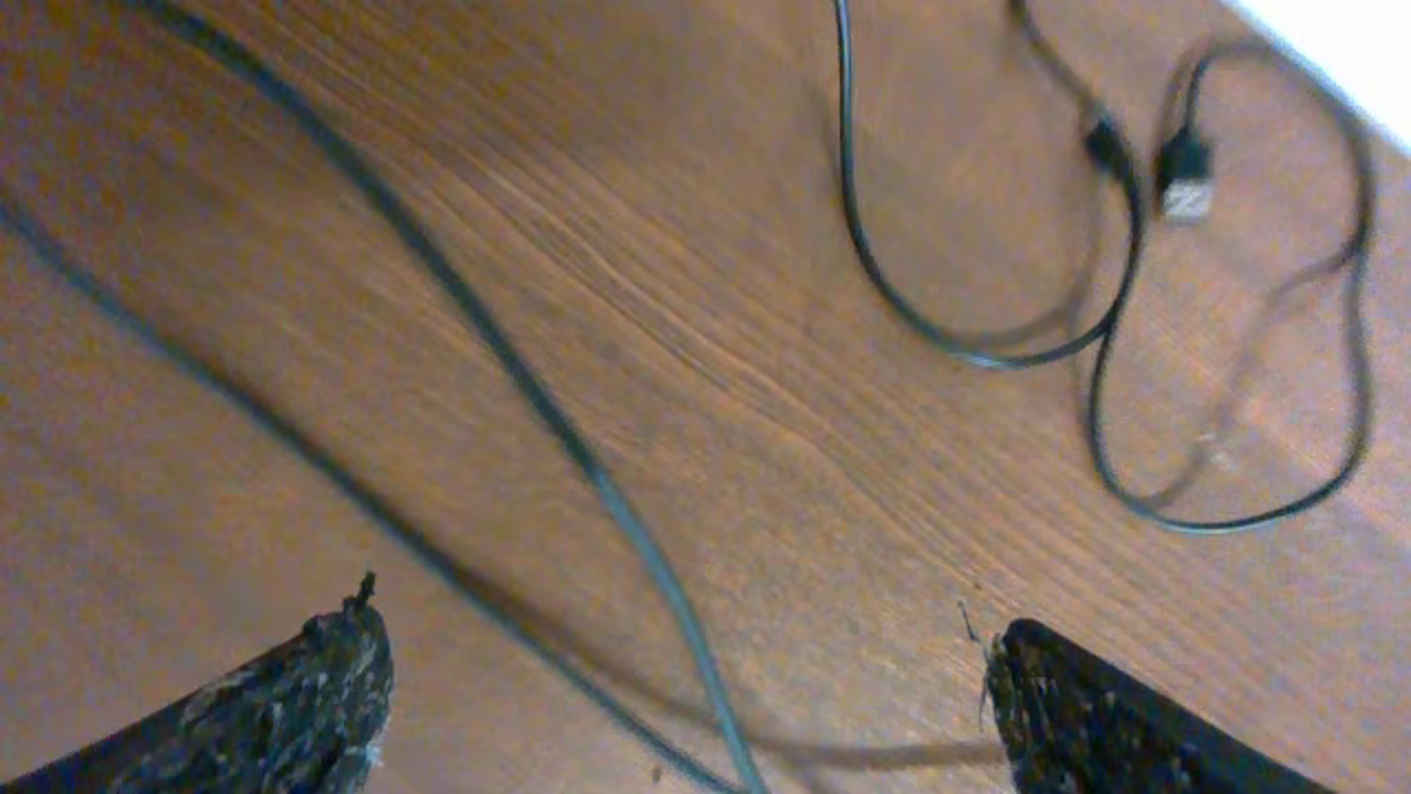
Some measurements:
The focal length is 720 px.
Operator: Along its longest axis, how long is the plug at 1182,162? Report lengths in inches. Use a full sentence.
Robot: The overall length of the plug at 1182,162 works out to 1.3 in.
